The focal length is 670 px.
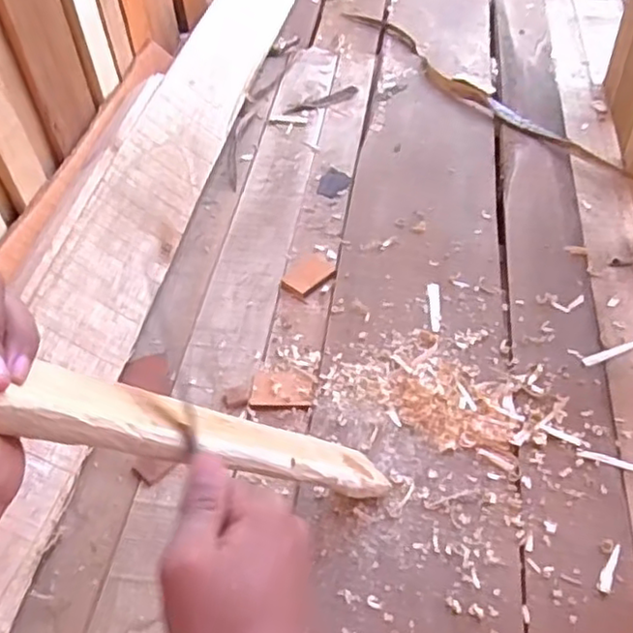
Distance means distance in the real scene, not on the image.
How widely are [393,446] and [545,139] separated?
56.1cm

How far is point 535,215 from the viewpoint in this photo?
2.799 ft

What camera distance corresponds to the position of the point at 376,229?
33.52 inches

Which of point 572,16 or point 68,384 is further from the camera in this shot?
point 572,16

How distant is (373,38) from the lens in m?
1.214

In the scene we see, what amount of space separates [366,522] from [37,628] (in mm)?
286

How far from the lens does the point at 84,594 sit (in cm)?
57.2

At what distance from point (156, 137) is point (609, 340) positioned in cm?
61.4

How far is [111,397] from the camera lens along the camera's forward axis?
0.332 m

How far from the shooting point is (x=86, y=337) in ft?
2.300

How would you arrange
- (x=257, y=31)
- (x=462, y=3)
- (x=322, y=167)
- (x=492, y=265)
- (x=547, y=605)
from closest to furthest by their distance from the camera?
1. (x=547, y=605)
2. (x=492, y=265)
3. (x=322, y=167)
4. (x=257, y=31)
5. (x=462, y=3)

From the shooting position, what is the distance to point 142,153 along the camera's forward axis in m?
0.864

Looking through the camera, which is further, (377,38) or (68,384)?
(377,38)

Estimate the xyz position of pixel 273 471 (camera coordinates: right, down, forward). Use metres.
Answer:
(-0.029, 0.103, 0.445)

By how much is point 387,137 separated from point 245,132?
0.702 feet

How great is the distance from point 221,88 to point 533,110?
47.7cm

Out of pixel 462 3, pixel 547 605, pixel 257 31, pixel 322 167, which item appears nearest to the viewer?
pixel 547 605

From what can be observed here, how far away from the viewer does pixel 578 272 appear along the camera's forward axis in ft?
2.576

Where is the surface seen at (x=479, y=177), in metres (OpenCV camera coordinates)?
(0.222, -0.189, 0.913)

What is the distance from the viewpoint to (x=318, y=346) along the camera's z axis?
0.736 meters

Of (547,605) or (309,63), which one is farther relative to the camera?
(309,63)

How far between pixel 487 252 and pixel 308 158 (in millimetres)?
311

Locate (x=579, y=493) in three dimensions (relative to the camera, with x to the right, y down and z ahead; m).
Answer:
(0.236, 0.159, 0.602)
